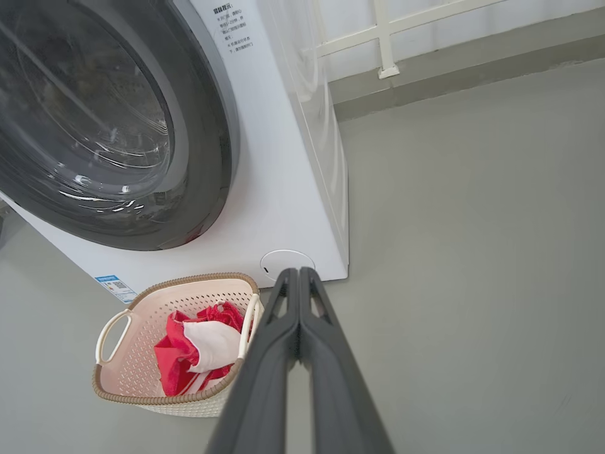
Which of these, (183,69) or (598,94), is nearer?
(183,69)

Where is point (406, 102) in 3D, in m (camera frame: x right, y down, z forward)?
(0.332, -0.403, 1.015)

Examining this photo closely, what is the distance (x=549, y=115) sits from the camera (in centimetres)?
74.3

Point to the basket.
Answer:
(169, 404)

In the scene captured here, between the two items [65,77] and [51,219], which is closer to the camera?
[65,77]

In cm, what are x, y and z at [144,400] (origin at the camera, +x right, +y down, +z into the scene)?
(-21.4, 23.3, 40.1)

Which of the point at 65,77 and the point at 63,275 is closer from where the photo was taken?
the point at 65,77

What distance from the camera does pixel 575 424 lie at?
0.329 metres

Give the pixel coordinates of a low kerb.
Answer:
[483,70]

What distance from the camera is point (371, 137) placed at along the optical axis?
0.954 meters

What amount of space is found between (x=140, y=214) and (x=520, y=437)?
0.564 m

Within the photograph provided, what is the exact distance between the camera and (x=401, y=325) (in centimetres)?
48.1

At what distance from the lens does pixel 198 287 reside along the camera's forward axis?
55.3 centimetres

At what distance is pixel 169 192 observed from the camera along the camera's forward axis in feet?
1.427

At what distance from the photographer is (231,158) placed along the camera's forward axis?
36.9 centimetres

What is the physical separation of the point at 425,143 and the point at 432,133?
4.5 cm

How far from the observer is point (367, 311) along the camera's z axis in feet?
1.696

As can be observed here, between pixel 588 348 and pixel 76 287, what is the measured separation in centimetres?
116.9

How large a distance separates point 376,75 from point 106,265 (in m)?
0.992
